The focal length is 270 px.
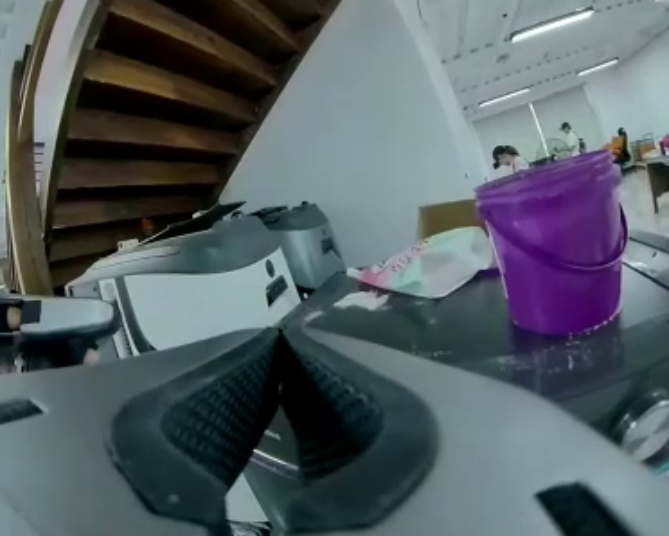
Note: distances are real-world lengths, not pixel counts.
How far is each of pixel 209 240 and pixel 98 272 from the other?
1.160 ft

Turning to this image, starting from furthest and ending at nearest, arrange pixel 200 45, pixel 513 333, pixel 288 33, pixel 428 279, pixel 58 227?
pixel 288 33 > pixel 58 227 > pixel 200 45 > pixel 428 279 > pixel 513 333

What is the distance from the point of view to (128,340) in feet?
1.923

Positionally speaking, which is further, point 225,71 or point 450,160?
point 450,160

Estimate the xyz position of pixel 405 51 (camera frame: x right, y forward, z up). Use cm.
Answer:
(47.0, 125.5, 121.9)

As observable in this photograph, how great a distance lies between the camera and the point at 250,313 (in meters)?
0.657

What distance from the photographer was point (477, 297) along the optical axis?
41.4 cm

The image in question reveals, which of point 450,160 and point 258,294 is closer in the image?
point 258,294

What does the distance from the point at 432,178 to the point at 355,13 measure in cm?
114.4

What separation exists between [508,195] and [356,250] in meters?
1.434

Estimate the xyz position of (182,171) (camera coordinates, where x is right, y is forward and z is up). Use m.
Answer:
(-1.008, 1.537, 0.608)

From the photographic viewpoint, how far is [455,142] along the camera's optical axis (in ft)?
4.471

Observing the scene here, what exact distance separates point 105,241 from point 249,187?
102.6 centimetres

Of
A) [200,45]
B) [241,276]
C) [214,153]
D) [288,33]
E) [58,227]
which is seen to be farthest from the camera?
[214,153]

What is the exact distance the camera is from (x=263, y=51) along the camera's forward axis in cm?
124.2

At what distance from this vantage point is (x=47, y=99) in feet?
2.327

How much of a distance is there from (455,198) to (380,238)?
0.485 meters

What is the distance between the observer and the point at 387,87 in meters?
1.345

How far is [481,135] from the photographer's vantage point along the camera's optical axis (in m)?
3.871

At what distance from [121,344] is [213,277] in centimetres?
33.5

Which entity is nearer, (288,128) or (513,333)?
(513,333)

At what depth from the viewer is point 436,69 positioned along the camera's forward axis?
4.805ft

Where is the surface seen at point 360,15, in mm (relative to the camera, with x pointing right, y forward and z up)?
(229, 1215, 1511)
